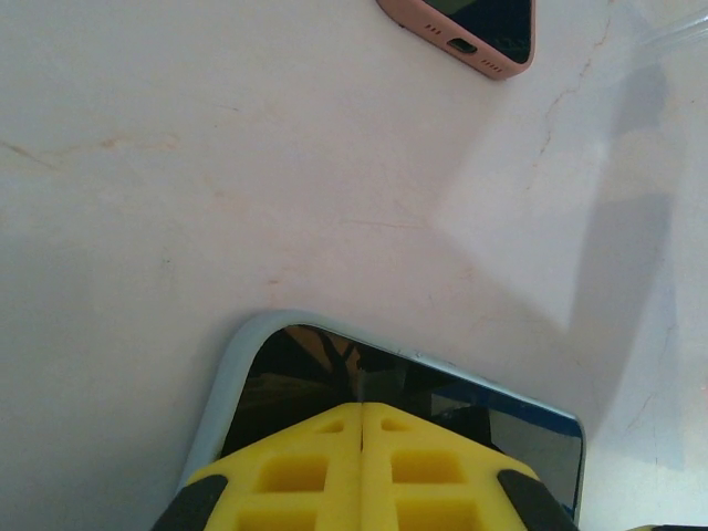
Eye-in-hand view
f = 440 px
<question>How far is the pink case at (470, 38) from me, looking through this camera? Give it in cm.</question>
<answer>It's roughly 13.8 cm from the lens.</answer>
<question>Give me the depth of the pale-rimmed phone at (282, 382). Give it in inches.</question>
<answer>Approximately 3.7 in.</answer>
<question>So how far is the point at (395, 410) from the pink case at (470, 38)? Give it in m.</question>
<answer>0.117 m or so.</answer>
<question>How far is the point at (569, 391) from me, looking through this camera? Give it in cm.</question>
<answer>18.1 cm.</answer>
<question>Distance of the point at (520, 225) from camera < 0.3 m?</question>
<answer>yes</answer>
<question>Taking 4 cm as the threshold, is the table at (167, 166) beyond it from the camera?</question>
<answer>yes</answer>
